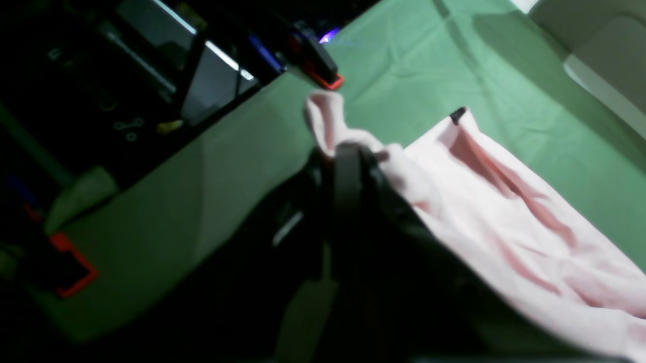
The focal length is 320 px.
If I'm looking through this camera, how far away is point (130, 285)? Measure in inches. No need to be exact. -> approx. 11in
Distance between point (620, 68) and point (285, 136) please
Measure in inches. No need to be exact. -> approx. 23in
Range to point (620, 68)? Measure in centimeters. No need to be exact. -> approx. 52cm
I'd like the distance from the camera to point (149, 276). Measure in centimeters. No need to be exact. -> approx. 29cm
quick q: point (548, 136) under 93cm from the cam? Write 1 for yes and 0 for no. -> 1
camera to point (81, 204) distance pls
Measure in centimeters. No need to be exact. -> approx. 31cm
